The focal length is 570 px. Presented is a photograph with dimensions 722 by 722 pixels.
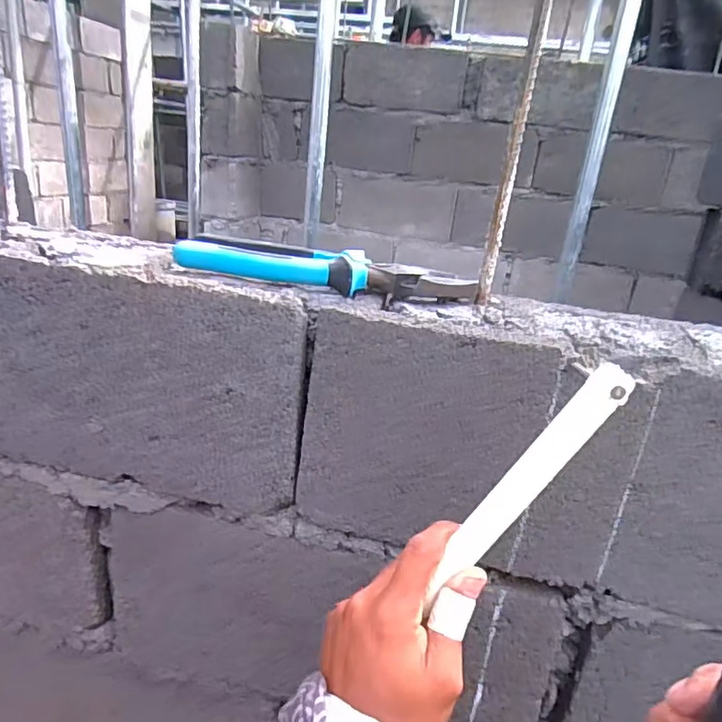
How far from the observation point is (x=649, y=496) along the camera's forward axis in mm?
396

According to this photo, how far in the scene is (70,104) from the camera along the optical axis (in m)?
1.874

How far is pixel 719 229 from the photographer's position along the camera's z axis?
46.38 inches

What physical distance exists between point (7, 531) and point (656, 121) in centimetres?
194.7

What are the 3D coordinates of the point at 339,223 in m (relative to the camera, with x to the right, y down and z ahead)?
(-0.079, -0.509, 2.098)

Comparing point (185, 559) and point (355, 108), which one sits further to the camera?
point (355, 108)

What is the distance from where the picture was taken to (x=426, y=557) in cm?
34.9

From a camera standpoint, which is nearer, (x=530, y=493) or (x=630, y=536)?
(x=530, y=493)

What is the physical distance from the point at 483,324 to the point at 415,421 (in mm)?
87

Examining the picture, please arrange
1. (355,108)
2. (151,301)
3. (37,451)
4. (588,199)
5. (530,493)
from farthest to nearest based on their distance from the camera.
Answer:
(355,108) → (588,199) → (37,451) → (151,301) → (530,493)

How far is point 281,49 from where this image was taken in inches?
77.43

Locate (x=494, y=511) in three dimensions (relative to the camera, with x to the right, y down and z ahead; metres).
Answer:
(0.083, 0.094, 0.351)

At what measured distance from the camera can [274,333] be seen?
1.366ft

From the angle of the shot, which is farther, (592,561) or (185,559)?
(185,559)

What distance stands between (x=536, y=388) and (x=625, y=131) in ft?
5.564

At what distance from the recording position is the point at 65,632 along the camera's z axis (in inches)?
22.92

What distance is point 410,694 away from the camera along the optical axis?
0.319m

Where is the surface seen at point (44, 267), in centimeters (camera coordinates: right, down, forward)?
(-24.7, -7.3, 44.3)

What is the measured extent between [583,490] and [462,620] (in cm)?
13.2

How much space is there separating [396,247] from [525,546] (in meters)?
1.710

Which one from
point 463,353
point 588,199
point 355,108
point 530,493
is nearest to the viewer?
point 530,493

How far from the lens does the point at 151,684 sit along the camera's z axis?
0.581 metres

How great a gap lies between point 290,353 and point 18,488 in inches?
12.43
